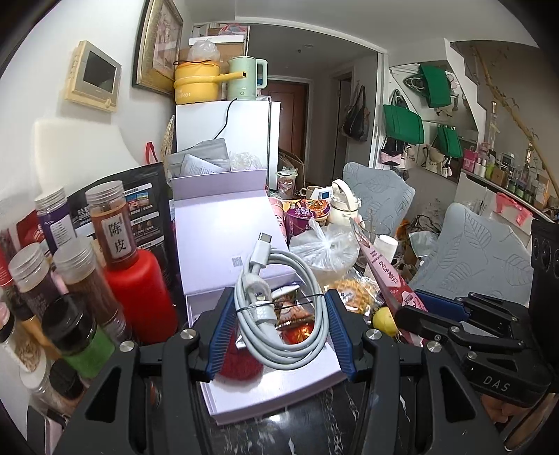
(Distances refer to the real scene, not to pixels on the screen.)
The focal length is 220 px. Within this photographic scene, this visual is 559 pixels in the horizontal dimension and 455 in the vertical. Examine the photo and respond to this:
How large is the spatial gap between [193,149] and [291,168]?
435mm

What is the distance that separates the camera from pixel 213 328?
8.1 centimetres

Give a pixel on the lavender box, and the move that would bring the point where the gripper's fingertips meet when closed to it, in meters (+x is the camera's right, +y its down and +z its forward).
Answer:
(273, 389), offset (-0.007, 0.191, 0.130)

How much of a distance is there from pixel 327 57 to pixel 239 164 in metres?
2.332

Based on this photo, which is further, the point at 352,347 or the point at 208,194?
the point at 208,194

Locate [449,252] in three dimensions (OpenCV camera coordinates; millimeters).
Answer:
(560, 50, 537)

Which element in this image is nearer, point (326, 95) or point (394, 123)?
point (394, 123)

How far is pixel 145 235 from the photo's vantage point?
34.0 centimetres

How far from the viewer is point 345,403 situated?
0.782 feet

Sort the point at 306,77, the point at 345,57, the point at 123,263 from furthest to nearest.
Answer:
the point at 306,77
the point at 345,57
the point at 123,263

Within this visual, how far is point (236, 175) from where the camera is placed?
0.470 m

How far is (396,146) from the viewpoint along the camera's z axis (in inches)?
65.53

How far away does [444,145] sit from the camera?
1637 mm

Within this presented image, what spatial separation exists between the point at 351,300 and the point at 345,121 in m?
2.240

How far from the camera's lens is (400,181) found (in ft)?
2.339

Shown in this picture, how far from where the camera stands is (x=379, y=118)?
1612 mm

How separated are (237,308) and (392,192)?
0.774 metres

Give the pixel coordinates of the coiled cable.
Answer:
[279, 308]

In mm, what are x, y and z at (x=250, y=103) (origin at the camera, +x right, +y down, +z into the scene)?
(-130, -633, 871)
